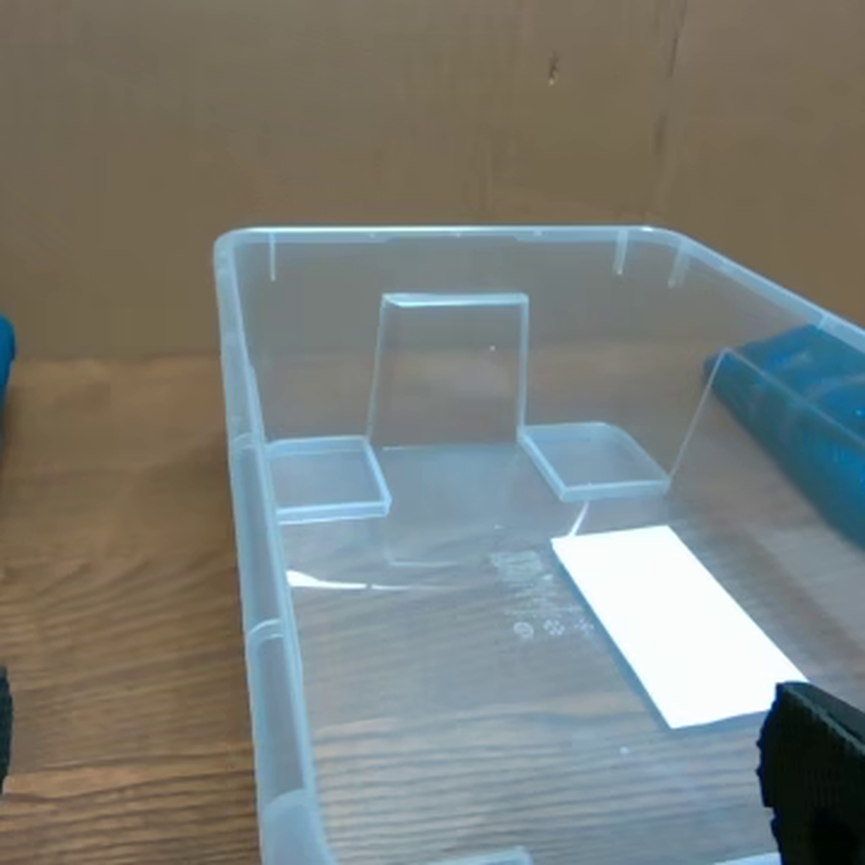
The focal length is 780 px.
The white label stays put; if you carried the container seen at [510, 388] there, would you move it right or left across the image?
Right
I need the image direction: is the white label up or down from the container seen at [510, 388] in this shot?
Down
